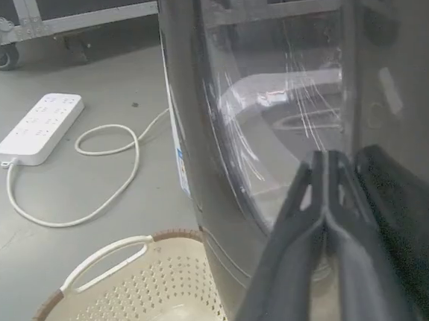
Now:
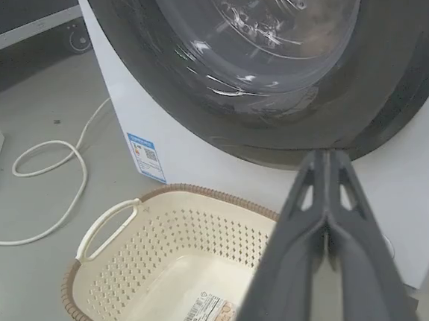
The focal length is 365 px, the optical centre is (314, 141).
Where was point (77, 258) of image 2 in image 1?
[63, 288]
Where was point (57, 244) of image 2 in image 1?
[79, 239]
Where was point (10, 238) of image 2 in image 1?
[42, 216]
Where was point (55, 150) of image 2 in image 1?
[121, 134]
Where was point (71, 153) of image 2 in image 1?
[132, 143]
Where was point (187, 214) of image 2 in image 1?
[200, 265]
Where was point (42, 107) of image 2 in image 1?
[129, 85]
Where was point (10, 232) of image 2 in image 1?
[45, 210]
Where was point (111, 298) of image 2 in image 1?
out of view
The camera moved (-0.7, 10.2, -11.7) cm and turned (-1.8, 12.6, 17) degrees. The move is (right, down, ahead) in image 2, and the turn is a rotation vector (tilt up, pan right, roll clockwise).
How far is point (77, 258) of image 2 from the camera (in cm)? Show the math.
Match in image 1: (63, 288)
Lens distortion: too large to triangulate
Estimated depth ≈ 47.6 cm
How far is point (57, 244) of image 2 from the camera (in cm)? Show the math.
Match in image 1: (79, 239)
Lens distortion: too large to triangulate
Estimated depth ≈ 67.1 cm
